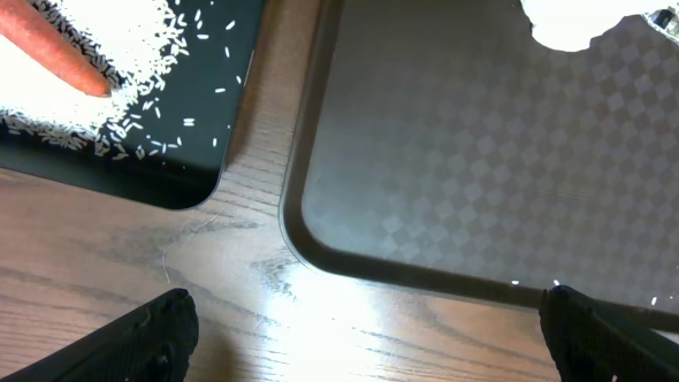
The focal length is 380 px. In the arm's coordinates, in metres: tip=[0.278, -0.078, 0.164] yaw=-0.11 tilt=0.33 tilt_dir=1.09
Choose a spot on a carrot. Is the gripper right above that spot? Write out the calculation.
Carrot: at (22, 25)
Going straight down, the gripper lands at: (335, 186)
Gap right in the image ≈ -0.177 m
Gap up in the image ≈ 0.098 m
Image right, in the arm's axes = (cos(yaw), sin(yaw)) = (cos(-0.11), sin(-0.11)) = (0.994, -0.110)
Image up, in the arm's axes = (-sin(yaw), cos(yaw)) = (0.110, 0.994)
Move = gap right × image right + gap up × image up = -0.177 × (0.994, -0.110) + 0.098 × (0.110, 0.994) = (-0.165, 0.117) m
Goal = tip + move = (0.278, -0.078) + (-0.165, 0.117) = (0.113, 0.039) m
Distance to move = √((-0.165)² + 0.117²) = 0.202 m
Lined up (within 0.02 m)? 0.202 ≥ 0.02, so no
